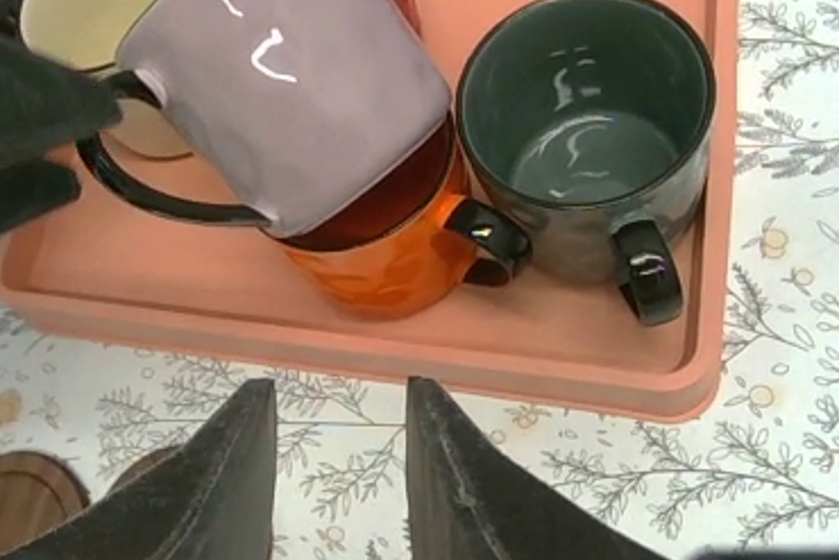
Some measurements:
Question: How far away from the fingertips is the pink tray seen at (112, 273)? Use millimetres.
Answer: approx. 330 millimetres

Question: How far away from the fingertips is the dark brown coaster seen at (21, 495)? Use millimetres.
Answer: approx. 341 millimetres

